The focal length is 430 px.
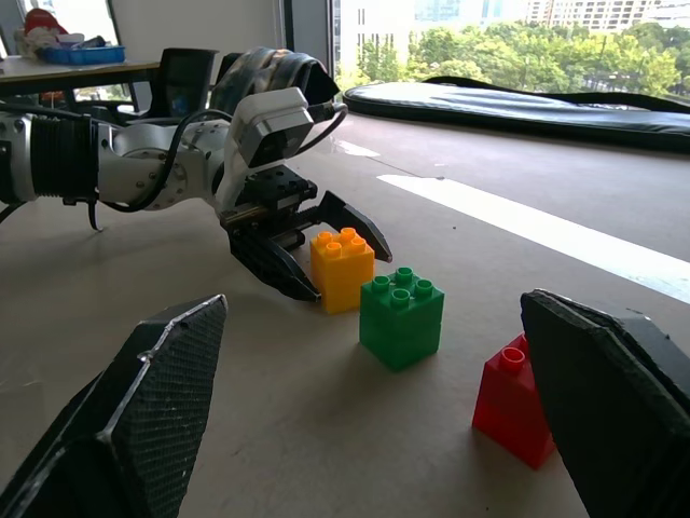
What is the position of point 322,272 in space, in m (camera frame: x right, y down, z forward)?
(-0.009, 0.009, 0.260)

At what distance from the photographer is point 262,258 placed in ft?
0.921

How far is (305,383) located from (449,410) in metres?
0.071

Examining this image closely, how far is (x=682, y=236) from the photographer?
1.133 ft

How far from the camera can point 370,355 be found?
0.236m

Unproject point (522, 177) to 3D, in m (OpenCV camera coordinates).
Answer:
(0.204, -0.088, 0.471)

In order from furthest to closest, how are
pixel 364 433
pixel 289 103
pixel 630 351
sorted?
pixel 289 103
pixel 364 433
pixel 630 351

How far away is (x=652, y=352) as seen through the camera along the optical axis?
0.066 meters

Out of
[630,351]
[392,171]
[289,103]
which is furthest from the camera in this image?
[392,171]

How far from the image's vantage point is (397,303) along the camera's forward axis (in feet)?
0.674

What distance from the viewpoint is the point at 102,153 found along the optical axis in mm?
308

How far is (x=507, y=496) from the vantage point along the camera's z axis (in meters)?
0.163

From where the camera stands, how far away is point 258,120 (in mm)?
257

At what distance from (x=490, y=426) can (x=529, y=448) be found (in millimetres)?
19

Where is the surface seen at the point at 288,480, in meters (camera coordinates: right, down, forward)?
(-0.020, 0.090, 0.171)

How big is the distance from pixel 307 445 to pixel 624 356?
5.86 inches

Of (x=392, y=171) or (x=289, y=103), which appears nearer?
(x=289, y=103)

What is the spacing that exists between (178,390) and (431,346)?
0.178 metres

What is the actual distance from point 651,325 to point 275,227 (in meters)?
0.253

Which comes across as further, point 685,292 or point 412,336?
point 685,292

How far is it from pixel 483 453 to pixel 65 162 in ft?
1.043

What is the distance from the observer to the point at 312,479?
17.2 centimetres

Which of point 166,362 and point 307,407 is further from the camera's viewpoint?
point 307,407
